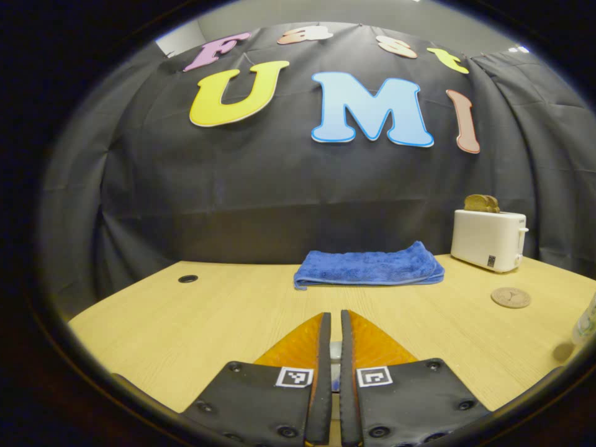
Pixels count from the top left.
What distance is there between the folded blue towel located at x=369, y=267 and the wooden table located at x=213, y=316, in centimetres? approx 36.8 centimetres
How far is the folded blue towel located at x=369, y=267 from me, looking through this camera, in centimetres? Its depth is about 44.0 centimetres.
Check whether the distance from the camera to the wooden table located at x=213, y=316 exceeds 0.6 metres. No.
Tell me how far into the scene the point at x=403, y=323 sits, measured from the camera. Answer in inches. Around 9.7 inches.
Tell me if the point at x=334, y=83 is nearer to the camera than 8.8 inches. No.
